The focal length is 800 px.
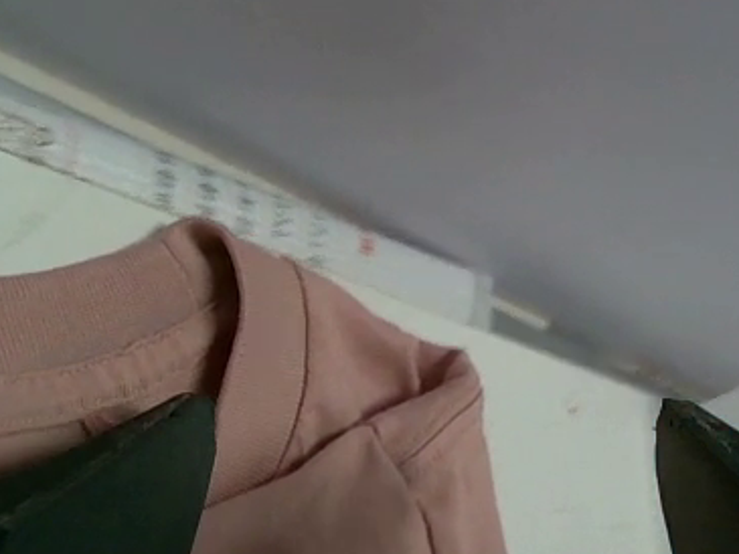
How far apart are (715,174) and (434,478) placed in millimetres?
124

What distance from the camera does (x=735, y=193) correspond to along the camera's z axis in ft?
0.795

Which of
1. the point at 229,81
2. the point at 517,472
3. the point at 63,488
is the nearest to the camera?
the point at 63,488

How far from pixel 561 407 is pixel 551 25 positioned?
19.1 centimetres

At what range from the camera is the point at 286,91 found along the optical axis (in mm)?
193

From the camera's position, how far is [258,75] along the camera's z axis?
0.186 metres

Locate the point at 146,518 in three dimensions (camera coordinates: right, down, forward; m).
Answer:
(-0.034, 0.037, 0.123)

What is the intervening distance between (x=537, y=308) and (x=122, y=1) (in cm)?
21.2

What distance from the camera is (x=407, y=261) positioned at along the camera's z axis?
10.11 inches

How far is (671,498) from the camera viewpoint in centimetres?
12.9

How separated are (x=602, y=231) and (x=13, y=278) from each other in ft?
0.601

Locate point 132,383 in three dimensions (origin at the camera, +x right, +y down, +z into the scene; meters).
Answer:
(-0.047, 0.022, 0.165)

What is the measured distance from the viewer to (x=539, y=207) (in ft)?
0.824

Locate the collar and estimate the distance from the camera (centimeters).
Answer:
[262, 328], 19.0 centimeters

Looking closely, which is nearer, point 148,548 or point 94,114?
point 148,548

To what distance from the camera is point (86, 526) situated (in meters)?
0.104

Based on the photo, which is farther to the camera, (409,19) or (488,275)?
(488,275)

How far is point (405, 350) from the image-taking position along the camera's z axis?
232 mm
